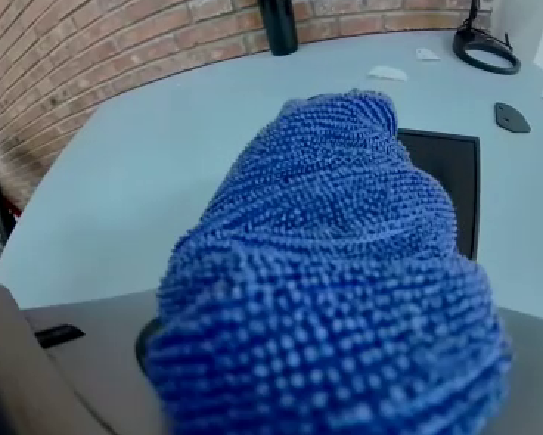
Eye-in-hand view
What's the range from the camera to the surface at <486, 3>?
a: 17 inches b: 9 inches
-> b
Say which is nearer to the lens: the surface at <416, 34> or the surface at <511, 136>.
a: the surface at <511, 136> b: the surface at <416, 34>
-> a
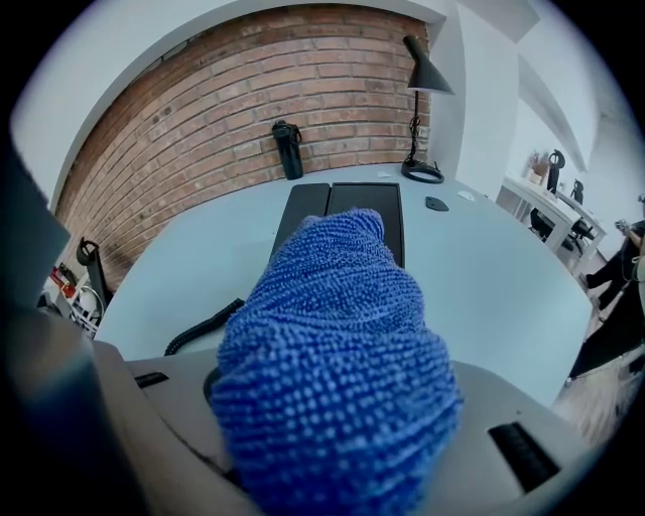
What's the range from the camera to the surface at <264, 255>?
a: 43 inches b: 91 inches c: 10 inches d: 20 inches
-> c
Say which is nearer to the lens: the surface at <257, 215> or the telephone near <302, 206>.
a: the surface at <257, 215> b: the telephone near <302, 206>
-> b
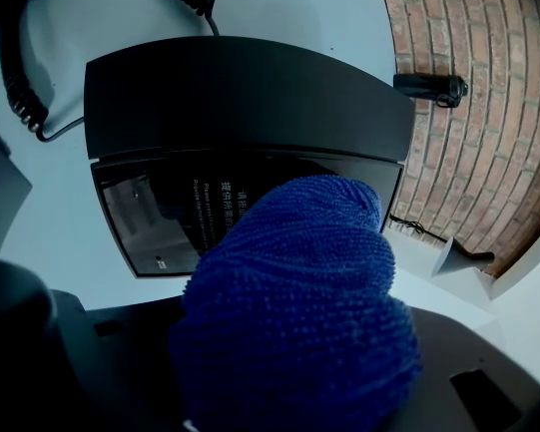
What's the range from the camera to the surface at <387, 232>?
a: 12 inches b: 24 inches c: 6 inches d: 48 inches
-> b
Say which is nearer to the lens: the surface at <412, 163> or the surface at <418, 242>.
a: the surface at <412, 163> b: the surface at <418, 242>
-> a
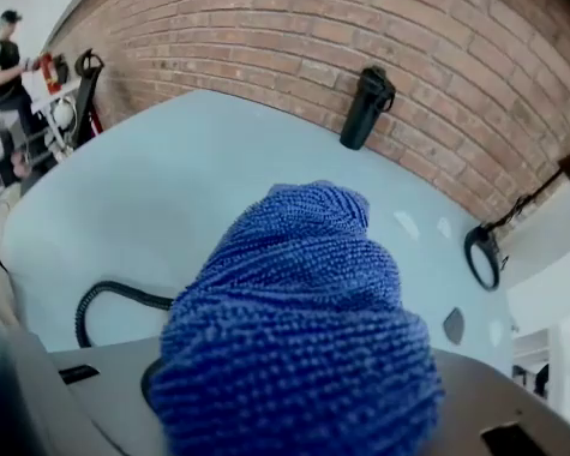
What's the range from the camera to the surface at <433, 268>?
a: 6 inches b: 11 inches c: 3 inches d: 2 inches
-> b
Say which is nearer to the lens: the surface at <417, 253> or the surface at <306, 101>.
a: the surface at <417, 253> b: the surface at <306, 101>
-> a
